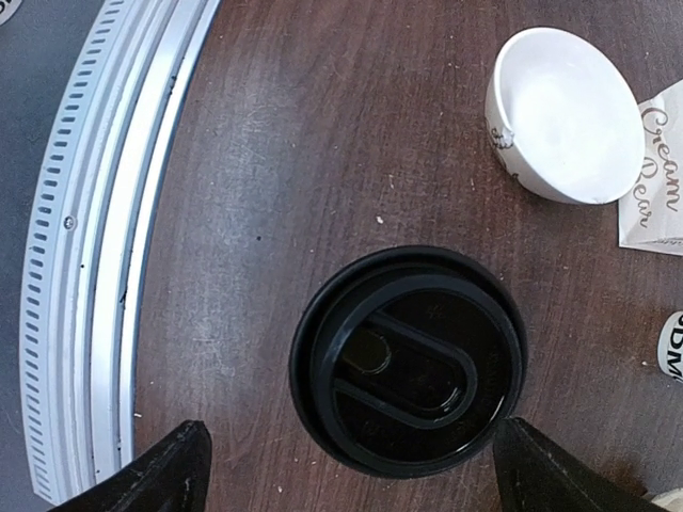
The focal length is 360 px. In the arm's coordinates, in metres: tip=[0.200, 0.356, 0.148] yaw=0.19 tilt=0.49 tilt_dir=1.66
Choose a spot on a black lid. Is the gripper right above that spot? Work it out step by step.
Black lid: at (409, 357)
Where the gripper would land: (350, 425)
Error right in the picture: about 0.020 m
Error up in the picture: about 0.023 m
Picture right, in the arm's axes = (cos(yaw), sin(yaw)) = (cos(0.19), sin(0.19)) = (0.982, 0.189)
Picture up, in the arm's axes = (-sin(yaw), cos(yaw)) = (-0.189, 0.982)
Move = error right * picture right + error up * picture up = 0.020 * (0.982, 0.189) + 0.023 * (-0.189, 0.982) = (0.015, 0.026) m
Target = tip + move = (0.200, 0.356) + (0.015, 0.026) = (0.215, 0.382) m
Length of the move = sqrt(0.015^2 + 0.026^2) = 0.030 m
Lined up (within 0.02 m)? 0.030 >= 0.02, so no
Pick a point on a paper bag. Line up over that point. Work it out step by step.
Paper bag: at (651, 210)
Where the gripper would land: (350, 425)
Error right in the picture: about 0.230 m
Error up in the picture: about 0.090 m
Picture right, in the arm's axes = (cos(yaw), sin(yaw)) = (cos(0.19), sin(0.19)) = (0.982, 0.189)
Picture up, in the arm's axes = (-sin(yaw), cos(yaw)) = (-0.189, 0.982)
Move = error right * picture right + error up * picture up = 0.230 * (0.982, 0.189) + 0.090 * (-0.189, 0.982) = (0.209, 0.132) m
Target = tip + move = (0.200, 0.356) + (0.209, 0.132) = (0.409, 0.488) m
Length of the move = sqrt(0.209^2 + 0.132^2) = 0.247 m
Lined up before moving (within 0.02 m)? 0.247 >= 0.02, so no
